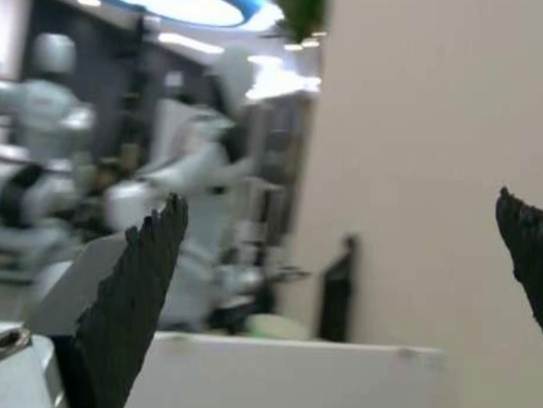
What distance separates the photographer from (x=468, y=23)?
1.318m

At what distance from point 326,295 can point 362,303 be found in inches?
6.88

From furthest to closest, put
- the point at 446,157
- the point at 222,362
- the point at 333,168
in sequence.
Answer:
the point at 333,168 → the point at 446,157 → the point at 222,362

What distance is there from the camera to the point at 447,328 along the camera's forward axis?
1238mm

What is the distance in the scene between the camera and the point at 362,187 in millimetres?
1730

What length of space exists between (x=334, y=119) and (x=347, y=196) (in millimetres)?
357

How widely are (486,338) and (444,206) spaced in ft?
1.220

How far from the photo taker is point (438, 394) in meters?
1.237

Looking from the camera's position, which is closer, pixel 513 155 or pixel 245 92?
pixel 513 155

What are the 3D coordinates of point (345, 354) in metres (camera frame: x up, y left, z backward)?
(-0.304, -0.204, -1.011)

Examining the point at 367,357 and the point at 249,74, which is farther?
the point at 249,74

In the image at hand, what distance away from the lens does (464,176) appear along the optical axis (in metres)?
1.254

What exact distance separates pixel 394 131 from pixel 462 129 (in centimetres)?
34.1

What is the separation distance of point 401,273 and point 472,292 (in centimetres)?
31.6

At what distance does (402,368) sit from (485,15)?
950 millimetres

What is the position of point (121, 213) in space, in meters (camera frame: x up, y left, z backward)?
(-0.019, 0.405, -1.094)

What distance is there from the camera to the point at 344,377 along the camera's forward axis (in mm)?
1017

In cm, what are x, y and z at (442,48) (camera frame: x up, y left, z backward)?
(45.3, -66.5, -140.8)

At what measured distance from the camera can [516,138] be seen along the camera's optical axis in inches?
43.47

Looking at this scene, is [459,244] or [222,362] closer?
[222,362]

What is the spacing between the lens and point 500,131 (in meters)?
1.155

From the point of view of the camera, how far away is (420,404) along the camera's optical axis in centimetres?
116.9

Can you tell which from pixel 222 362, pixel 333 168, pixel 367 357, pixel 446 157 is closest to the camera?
pixel 222 362
